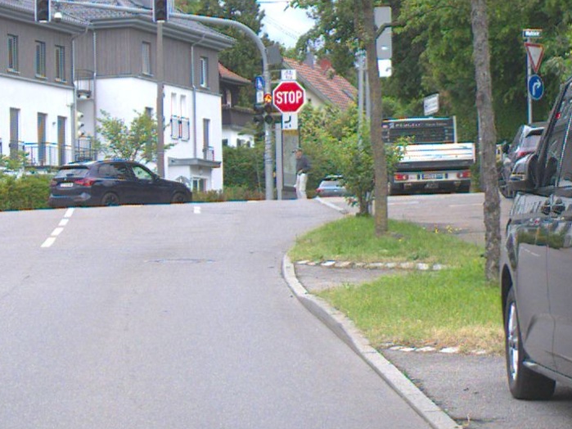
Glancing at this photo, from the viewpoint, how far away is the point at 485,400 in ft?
52.6

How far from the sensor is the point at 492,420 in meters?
15.1

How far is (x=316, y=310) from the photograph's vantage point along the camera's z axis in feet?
80.3

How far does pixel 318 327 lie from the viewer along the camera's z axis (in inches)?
879

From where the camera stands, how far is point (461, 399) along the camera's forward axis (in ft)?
53.1

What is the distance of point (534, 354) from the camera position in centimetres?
1583
